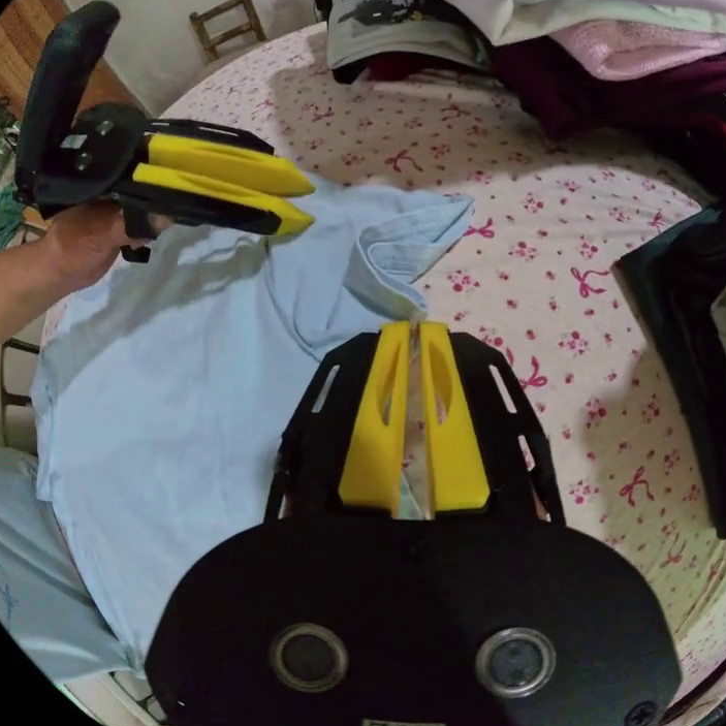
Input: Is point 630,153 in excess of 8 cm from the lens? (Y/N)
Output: Y
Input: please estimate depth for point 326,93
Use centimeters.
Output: About 25.1 cm from the camera.
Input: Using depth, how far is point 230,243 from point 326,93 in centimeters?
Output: Somewhere around 22.0 cm.
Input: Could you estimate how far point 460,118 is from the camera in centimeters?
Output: Roughly 20.5 cm.
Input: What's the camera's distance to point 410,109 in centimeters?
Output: It's roughly 21.9 cm from the lens.
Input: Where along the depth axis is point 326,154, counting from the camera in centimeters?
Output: 23.0 cm.
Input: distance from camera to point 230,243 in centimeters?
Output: 23.7 cm from the camera.
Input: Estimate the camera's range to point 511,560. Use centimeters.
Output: The depth is 4.3 cm.
